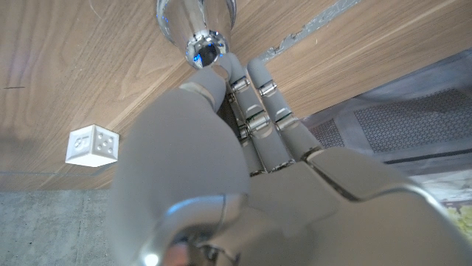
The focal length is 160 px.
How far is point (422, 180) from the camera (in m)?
0.27
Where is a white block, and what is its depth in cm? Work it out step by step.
Pixel: (92, 146)
Edge pixels: (90, 166), (96, 125)
Span in pixels = sqrt((96 - 90)^2 + (166 - 125)^2) = 41 px
Real span: about 7.2 cm
Depth = focal length * real span / span in pixels = 160 * 7.2 / 41 = 28.1 cm
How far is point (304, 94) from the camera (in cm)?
33.7
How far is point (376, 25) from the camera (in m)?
0.22
